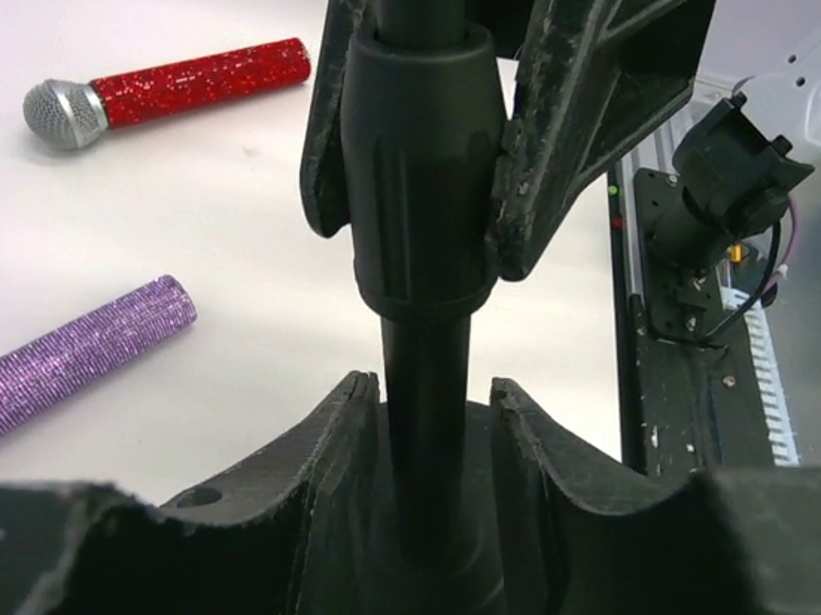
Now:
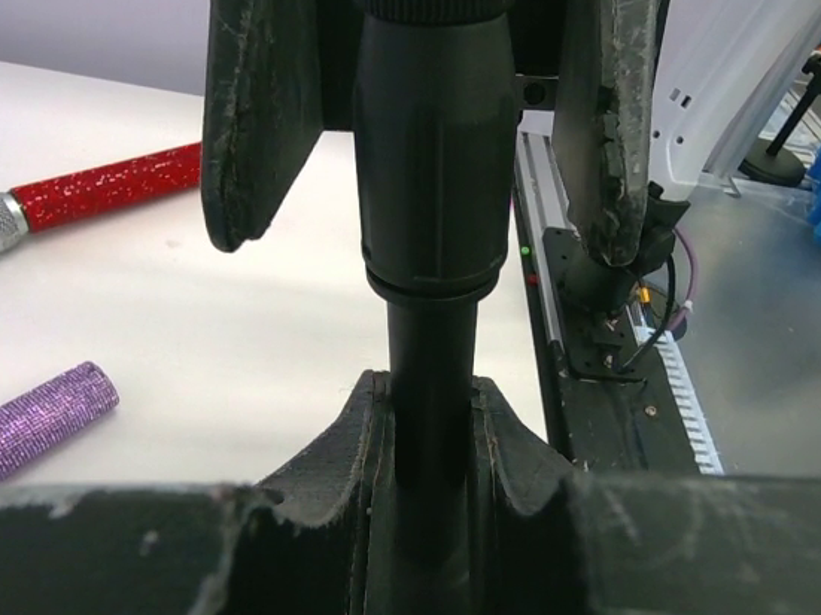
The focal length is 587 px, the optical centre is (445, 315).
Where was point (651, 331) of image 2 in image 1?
[740, 295]
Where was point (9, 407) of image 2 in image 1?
[92, 316]
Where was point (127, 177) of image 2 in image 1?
[207, 76]
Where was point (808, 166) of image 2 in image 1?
out of view
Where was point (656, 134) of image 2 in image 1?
[800, 82]
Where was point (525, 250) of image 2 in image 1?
[612, 190]
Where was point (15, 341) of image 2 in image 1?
[97, 244]
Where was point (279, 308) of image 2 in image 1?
hidden
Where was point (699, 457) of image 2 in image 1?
[773, 436]
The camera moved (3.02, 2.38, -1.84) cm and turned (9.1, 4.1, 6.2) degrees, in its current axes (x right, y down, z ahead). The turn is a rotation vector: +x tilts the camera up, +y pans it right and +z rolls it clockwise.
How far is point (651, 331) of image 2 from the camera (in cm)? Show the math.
Same point in image 1: (740, 295)
Lens distortion: small
With the camera's turn undone = (740, 295) rotated by (-9.1, -4.1, -6.2) degrees = (691, 359)
Parallax in x = 691 - 651 = 40 px
Pixels from centre = 691 - 445 = 246 px
Depth = (focal length * move right - pixels from centre * move ahead) / parallax = (587 * 3.02 - 246 * (-1.84)) / 40 = (1772.74 - (-452.64)) / 40 = 2225.38 / 40 = 55.6 cm
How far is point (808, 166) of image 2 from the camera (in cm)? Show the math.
Same point in image 1: out of view, so can't triangulate
Estimated depth ~ 87.6 cm
